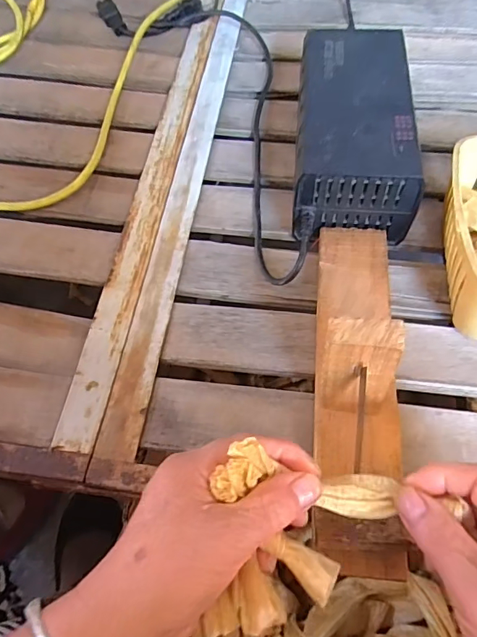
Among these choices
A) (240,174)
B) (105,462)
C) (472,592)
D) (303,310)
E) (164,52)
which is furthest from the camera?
(164,52)

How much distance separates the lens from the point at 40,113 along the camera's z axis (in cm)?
55.3

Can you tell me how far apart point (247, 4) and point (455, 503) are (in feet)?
2.261

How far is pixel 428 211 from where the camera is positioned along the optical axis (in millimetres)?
472

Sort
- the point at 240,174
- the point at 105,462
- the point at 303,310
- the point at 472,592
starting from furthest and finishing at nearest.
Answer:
1. the point at 240,174
2. the point at 303,310
3. the point at 105,462
4. the point at 472,592

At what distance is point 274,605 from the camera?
0.225 metres

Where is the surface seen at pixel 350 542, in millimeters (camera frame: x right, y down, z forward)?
(69, 139, 291)

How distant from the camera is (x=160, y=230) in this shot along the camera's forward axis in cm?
46.6

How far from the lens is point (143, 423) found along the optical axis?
0.371 meters

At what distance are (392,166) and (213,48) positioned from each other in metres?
0.365

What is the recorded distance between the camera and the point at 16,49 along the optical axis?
0.583 m

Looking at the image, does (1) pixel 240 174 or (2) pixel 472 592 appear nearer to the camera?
(2) pixel 472 592

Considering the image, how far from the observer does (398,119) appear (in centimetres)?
40.9

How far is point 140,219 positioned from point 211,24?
1.151 ft

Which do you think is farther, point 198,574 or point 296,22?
point 296,22

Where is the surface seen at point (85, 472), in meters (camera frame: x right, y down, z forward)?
(-0.115, 0.115, 0.353)

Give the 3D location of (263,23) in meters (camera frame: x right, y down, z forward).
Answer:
(0.034, -0.399, 0.637)

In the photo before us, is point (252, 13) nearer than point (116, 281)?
No

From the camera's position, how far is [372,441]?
332 millimetres

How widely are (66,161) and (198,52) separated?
0.785ft

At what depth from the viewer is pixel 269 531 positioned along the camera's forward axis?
231mm

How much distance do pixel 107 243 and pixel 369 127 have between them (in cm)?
26.2

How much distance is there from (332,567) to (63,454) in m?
0.221
